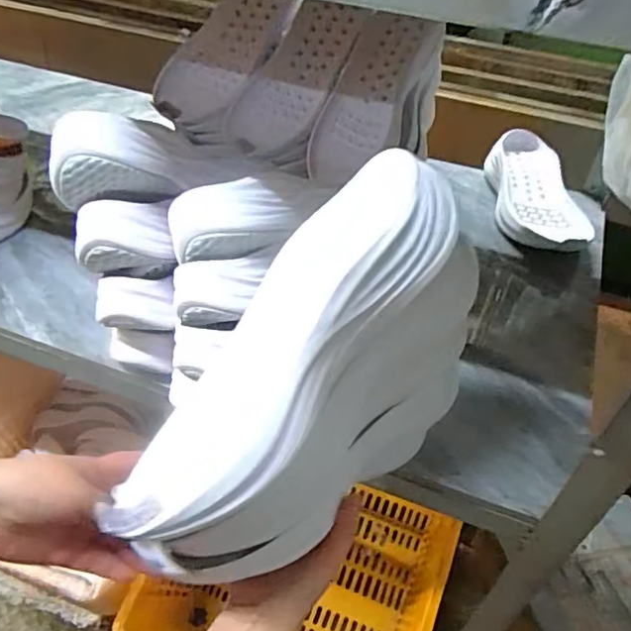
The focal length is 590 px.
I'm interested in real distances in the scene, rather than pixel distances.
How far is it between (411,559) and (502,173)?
0.81 metres

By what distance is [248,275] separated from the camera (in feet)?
1.55

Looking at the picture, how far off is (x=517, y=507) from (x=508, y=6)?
15.10 inches

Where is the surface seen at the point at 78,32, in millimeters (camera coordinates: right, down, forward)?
(-757, -877, 1948)

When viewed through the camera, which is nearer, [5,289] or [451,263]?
[451,263]

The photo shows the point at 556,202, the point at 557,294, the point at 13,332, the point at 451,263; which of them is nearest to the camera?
the point at 451,263

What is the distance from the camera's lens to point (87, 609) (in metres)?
0.91

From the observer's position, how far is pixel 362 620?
1.19m

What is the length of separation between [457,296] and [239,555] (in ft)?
0.73

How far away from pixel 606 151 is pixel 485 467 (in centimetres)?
55.6

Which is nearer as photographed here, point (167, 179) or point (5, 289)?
point (167, 179)

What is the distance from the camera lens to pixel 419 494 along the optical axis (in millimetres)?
535

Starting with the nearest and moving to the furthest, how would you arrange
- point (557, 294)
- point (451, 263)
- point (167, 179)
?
point (451, 263) → point (167, 179) → point (557, 294)

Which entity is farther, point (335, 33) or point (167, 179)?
point (335, 33)

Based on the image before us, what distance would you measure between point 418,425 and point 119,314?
0.905 feet

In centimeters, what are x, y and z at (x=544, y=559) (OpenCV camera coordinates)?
(20.7, 22.5, 52.2)

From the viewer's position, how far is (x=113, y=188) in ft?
1.60

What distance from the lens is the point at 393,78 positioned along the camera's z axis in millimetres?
802

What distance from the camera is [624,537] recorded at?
44.32 inches

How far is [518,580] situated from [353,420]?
1.022ft

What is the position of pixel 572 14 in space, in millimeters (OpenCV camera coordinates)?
(115, -133, 294)

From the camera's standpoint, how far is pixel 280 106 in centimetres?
83.4

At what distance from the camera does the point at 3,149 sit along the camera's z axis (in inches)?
28.62
